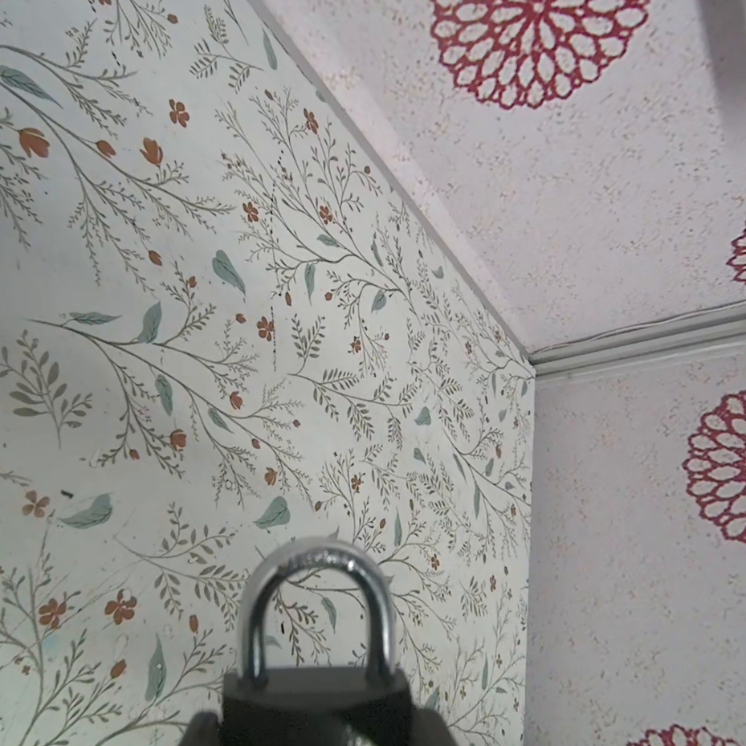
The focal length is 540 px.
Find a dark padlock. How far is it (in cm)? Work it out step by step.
Location: (314, 726)
Edge pixels: (222, 707), (412, 707)
Size in the image = 412 - 222 = 190 px
Real size: about 3.1 cm
Depth = focal length * real size / size in the image = 540 * 3.1 / 190 = 8.8 cm
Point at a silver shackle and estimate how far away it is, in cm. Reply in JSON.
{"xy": [314, 552], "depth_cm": 9.2}
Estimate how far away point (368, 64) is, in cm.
50.5
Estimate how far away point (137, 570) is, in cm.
29.8
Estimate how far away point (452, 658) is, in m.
0.529
